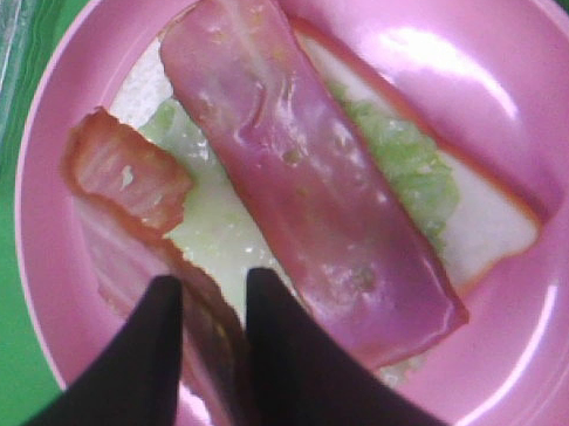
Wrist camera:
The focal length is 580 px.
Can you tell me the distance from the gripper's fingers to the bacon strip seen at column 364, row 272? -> 72 millimeters
